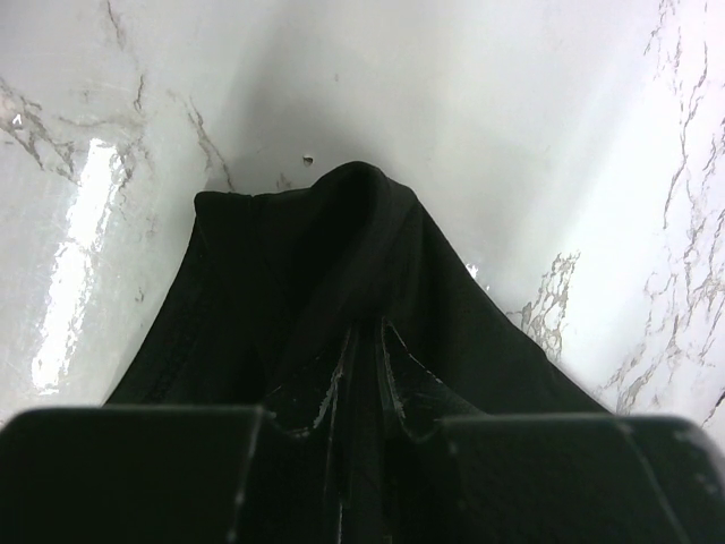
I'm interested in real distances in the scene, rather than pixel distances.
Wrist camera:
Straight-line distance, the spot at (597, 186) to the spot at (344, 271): 10.4 cm.
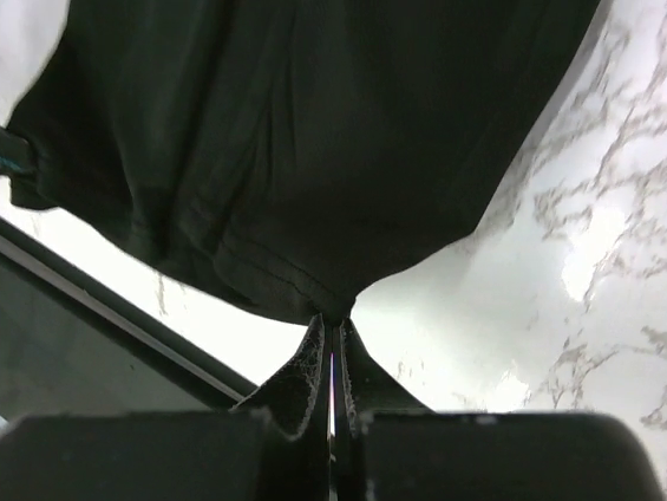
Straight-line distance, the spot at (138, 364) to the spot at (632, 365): 24.6 cm.
